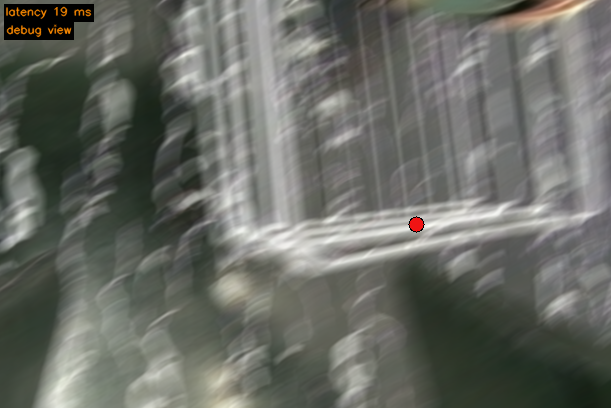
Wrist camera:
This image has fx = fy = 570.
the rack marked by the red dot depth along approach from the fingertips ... 213 mm
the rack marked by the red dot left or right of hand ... right
